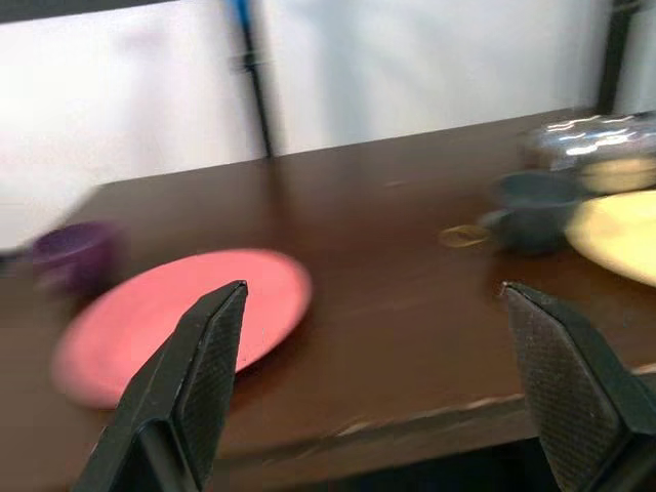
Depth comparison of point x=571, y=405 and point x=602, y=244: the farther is point x=602, y=244.
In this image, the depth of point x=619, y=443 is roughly three inches.
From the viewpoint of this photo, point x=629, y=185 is twenty inches away.
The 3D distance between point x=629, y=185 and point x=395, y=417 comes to seventeen inches.
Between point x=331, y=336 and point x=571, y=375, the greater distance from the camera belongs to point x=331, y=336.
